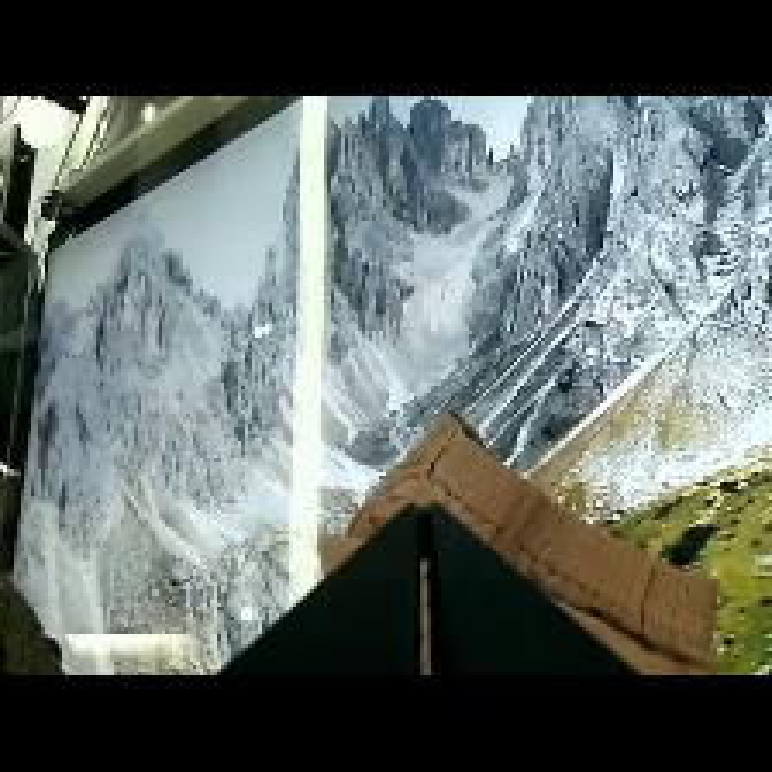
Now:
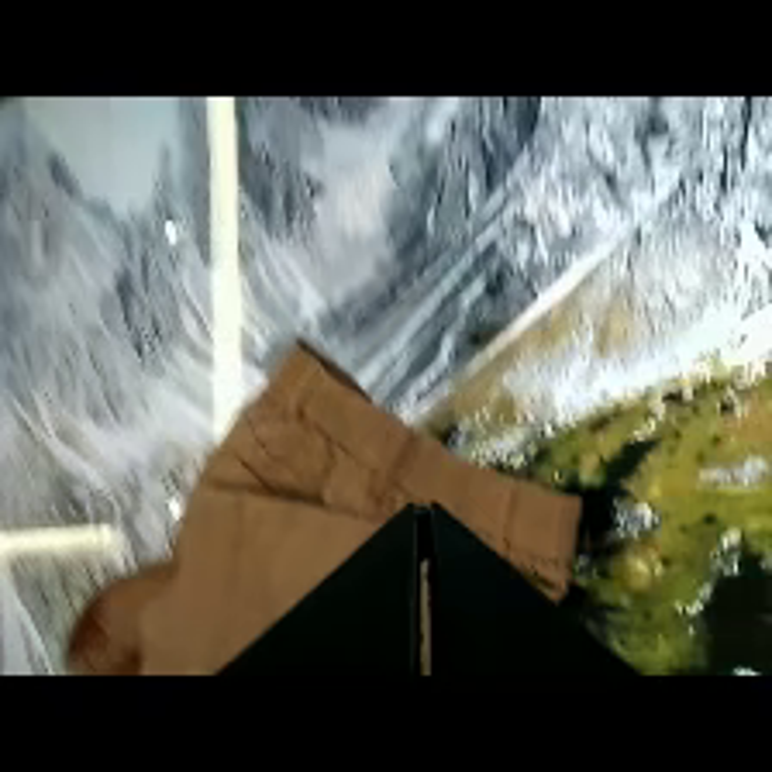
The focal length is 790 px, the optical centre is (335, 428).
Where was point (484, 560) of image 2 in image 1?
on the gripper
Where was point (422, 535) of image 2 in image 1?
on the gripper
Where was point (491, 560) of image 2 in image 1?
on the gripper
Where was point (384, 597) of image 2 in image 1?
on the gripper
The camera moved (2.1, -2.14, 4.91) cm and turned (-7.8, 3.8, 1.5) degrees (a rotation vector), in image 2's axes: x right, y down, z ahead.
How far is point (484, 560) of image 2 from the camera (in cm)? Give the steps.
Same point in image 1: it moves with the camera, so can't triangulate
Depth ≈ 13.3 cm
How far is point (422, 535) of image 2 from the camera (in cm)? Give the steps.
Same point in image 1: it moves with the camera, so can't triangulate
Depth ≈ 14.7 cm
